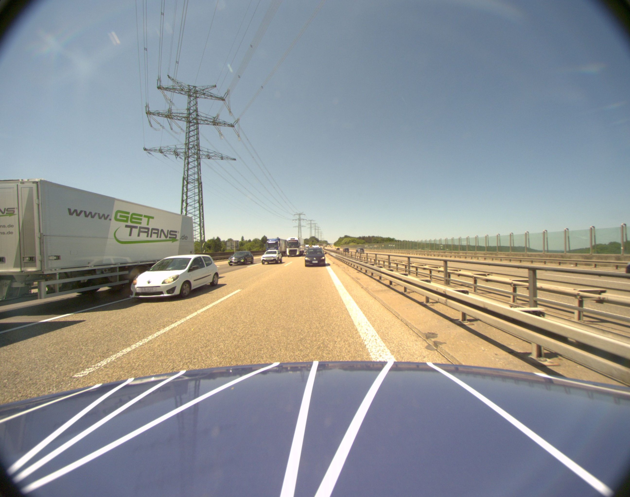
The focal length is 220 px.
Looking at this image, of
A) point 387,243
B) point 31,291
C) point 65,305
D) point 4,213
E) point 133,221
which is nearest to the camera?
point 4,213

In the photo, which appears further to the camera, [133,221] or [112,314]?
[133,221]

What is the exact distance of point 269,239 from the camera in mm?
47157

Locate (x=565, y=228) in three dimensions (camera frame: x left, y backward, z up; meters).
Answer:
(-24.29, -21.57, 2.16)

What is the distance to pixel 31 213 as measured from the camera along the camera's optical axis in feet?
18.7

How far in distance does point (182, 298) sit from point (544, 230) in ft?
109

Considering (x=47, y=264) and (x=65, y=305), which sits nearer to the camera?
(x=47, y=264)

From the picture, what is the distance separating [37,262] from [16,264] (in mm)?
456

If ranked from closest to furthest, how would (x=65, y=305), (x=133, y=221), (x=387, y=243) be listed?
(x=65, y=305) → (x=133, y=221) → (x=387, y=243)

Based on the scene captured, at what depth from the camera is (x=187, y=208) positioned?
2961 inches

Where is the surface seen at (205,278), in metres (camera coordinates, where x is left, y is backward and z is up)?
(4.50, -9.02, -1.12)

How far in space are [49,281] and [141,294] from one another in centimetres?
208

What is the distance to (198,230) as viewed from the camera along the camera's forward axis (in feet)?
233

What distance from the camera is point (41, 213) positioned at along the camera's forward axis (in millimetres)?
5844

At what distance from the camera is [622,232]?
57.5 feet

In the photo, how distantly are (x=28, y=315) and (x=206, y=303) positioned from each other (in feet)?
16.4

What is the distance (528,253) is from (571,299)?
94.5 feet

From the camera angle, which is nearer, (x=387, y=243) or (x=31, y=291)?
(x=31, y=291)

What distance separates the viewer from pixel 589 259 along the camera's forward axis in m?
19.6

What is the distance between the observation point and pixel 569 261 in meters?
20.1

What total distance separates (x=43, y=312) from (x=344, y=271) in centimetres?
1252

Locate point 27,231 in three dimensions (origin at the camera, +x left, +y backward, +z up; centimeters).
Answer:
(732, -561, 51)

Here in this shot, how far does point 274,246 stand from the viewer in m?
45.1
